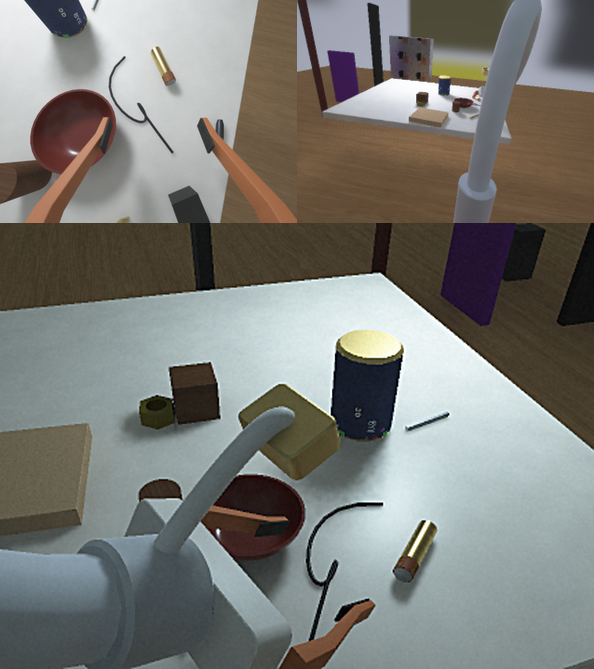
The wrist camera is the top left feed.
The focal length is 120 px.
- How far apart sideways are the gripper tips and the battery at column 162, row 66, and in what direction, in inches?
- 0.6 inches right
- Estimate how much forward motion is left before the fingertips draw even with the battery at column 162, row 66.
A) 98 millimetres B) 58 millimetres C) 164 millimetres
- A) 98 millimetres
